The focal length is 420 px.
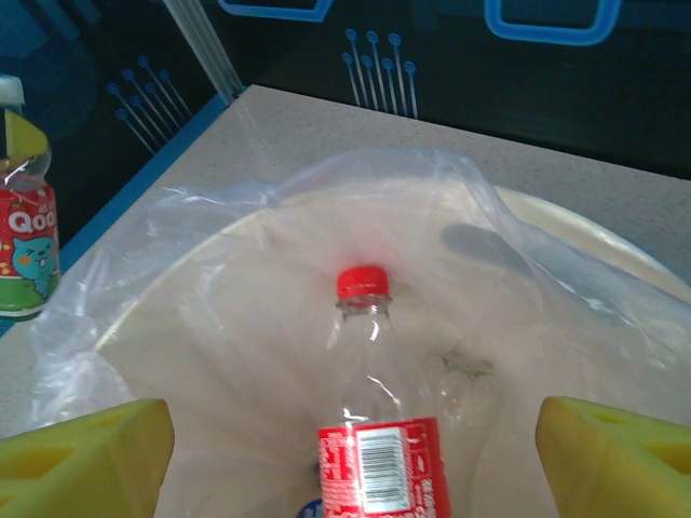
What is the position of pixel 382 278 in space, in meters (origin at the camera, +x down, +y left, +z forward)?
(0.009, -0.020, 0.239)

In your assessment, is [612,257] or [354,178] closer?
[612,257]

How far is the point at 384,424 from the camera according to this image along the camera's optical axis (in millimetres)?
198

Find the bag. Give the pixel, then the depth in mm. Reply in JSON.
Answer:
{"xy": [217, 216], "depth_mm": 197}

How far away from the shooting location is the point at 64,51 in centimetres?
63.2

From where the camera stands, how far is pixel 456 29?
509mm

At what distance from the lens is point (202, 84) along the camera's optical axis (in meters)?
0.83

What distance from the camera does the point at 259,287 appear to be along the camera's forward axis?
225 millimetres

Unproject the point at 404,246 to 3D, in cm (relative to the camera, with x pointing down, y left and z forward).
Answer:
(-0.9, -2.9, 21.6)

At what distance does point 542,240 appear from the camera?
166 mm

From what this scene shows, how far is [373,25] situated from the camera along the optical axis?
572mm

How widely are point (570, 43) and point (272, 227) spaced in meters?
0.43

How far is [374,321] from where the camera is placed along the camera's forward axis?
0.24 meters

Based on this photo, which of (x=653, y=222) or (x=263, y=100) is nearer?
(x=653, y=222)

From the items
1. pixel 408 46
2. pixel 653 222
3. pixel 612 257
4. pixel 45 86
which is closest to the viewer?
pixel 612 257

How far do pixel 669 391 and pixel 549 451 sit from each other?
0.09 metres

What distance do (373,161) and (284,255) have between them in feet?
0.22

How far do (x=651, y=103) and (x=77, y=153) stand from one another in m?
0.81
